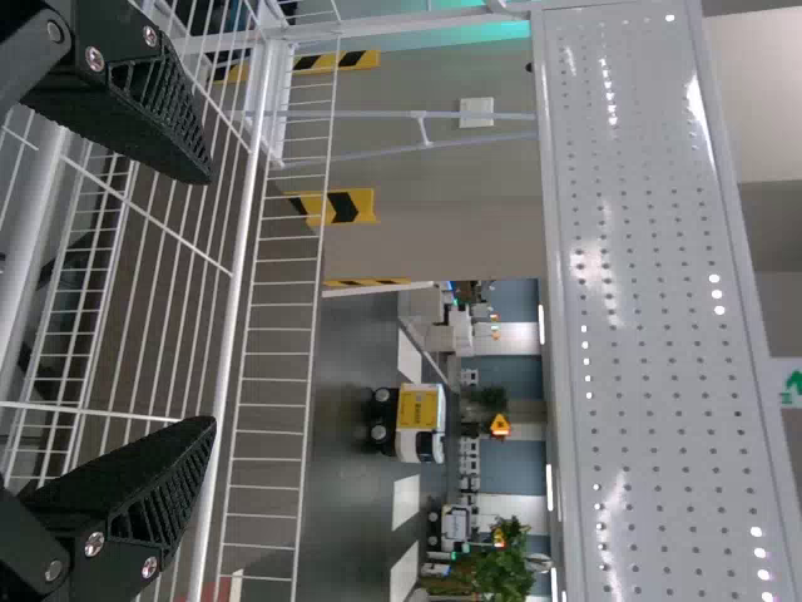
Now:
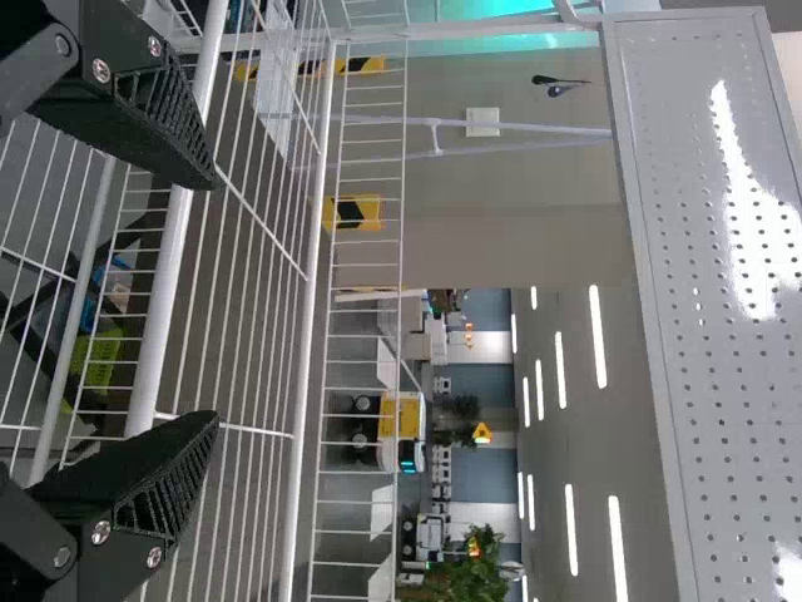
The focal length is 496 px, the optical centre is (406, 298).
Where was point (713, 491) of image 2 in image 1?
[760, 485]
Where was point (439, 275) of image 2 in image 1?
[466, 266]
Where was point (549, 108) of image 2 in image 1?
hidden
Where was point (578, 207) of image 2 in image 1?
hidden
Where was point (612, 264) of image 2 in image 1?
hidden
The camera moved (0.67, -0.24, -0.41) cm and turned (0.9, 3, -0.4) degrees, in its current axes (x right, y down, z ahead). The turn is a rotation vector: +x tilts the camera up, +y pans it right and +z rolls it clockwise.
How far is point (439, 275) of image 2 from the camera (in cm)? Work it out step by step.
Same point in image 1: (466, 266)
Lens distortion: small
Corrected for the turn = (466, 266) rotated by (-0.9, -3, 0.4) degrees = (440, 274)
Parallax in x = 440 − 439 = 1 px, too small to triangulate
Estimated depth ≈ 223.4 cm
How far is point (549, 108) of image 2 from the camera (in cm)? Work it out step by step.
Same point in image 1: hidden, so can't triangulate
Estimated depth ≈ 175.9 cm
